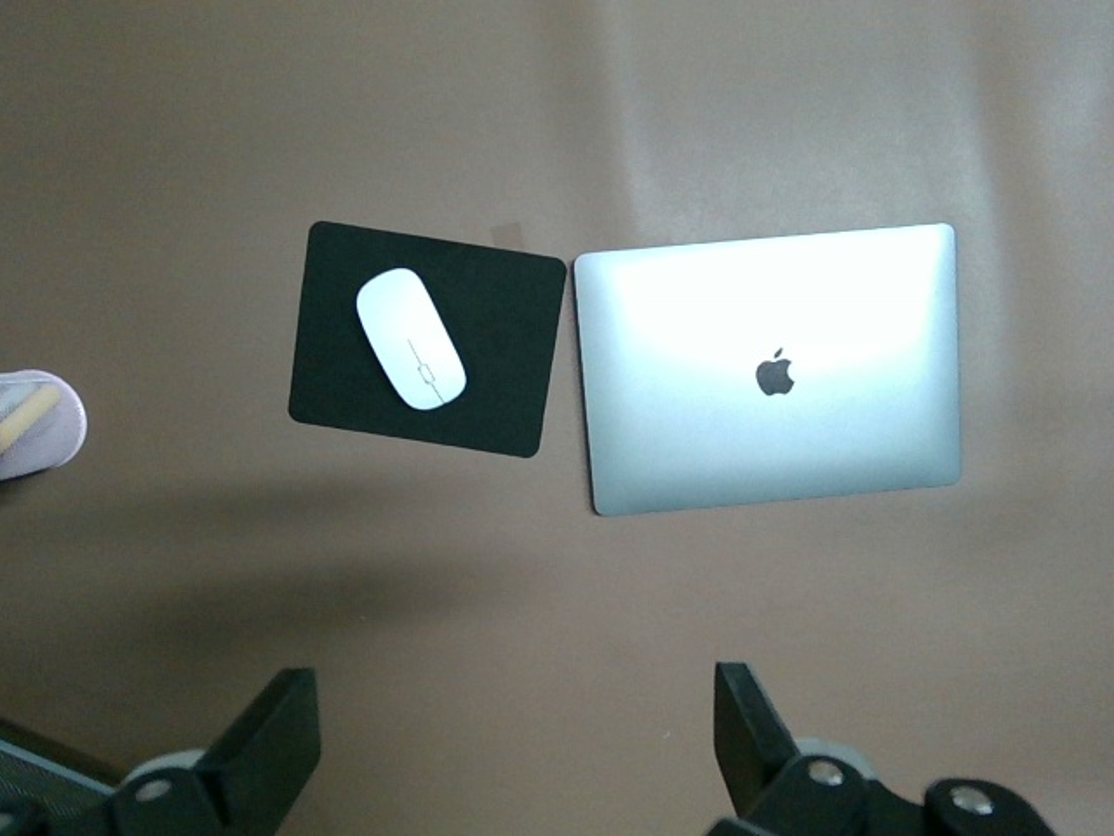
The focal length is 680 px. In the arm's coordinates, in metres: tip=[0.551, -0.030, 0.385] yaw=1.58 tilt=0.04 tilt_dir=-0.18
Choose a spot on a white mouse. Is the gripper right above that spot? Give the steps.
White mouse: at (401, 321)
Spot straight below the gripper: (553, 443)
Error right in the image ≈ -0.114 m
Error up in the image ≈ 0.100 m
Image right, in the arm's axes = (cos(yaw), sin(yaw)) = (cos(1.58), sin(1.58)) = (-0.009, 1.000)
Image up, in the arm's axes = (-sin(yaw), cos(yaw)) = (-1.000, -0.009)
Move = error right × image right + error up × image up = -0.114 × (-0.009, 1.000) + 0.100 × (-1.000, -0.009) = (-0.099, -0.115) m
Target = tip + move = (0.551, -0.030) + (-0.099, -0.115) = (0.452, -0.145) m
Length of the move = √((-0.099)² + (-0.115)²) = 0.152 m
Lined up (within 0.02 m)? 0.152 ≥ 0.02, so no
